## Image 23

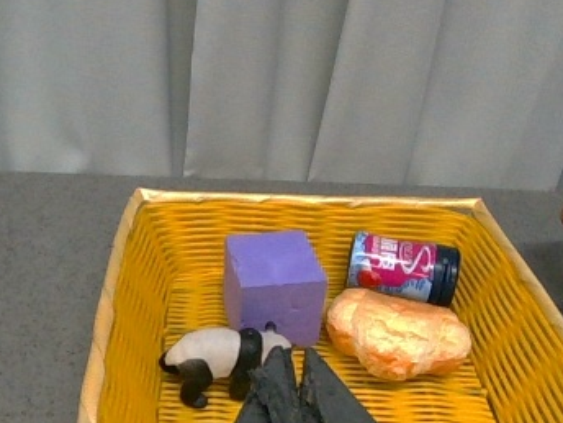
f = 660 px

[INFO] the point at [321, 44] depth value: 600 mm
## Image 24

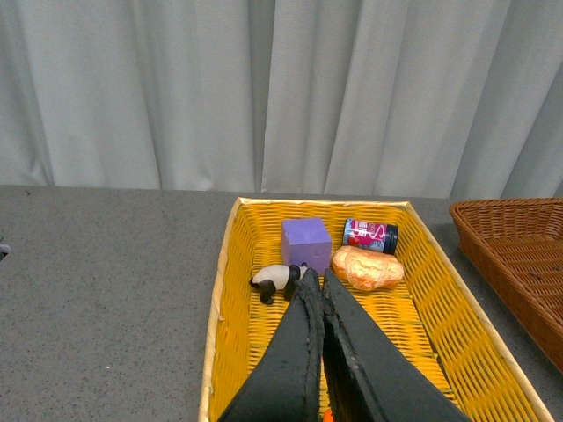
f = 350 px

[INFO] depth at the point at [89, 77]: 564 mm
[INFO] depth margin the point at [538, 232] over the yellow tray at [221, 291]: 227 mm
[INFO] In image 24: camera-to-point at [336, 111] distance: 620 mm
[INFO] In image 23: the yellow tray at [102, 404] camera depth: 325 mm
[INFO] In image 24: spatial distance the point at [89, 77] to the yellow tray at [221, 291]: 434 mm
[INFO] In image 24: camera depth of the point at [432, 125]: 628 mm
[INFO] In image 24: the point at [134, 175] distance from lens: 667 mm
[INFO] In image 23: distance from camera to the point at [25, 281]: 495 mm
